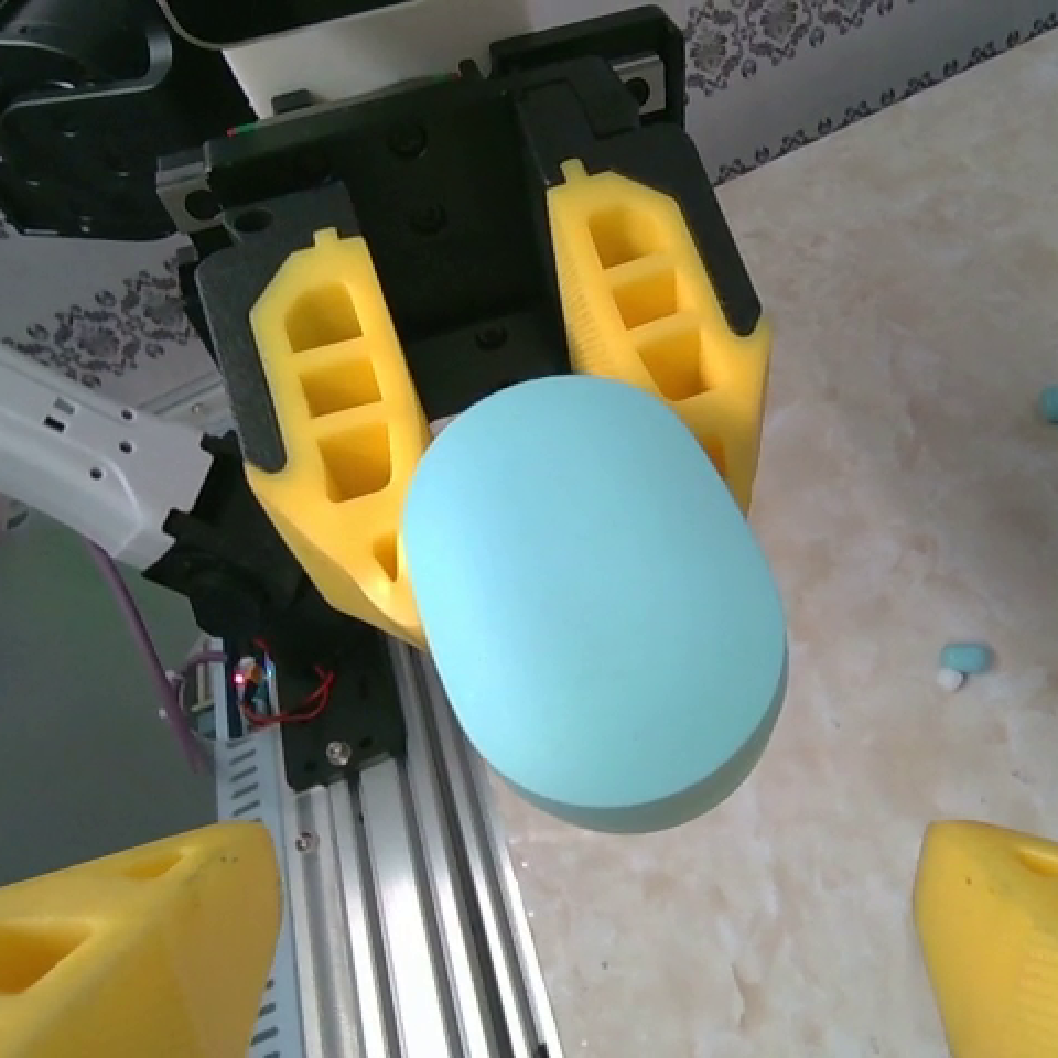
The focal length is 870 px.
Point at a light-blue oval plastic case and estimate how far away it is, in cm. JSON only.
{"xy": [596, 589], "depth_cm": 9.5}
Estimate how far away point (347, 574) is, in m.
0.119
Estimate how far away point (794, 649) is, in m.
0.451
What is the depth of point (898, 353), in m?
0.539
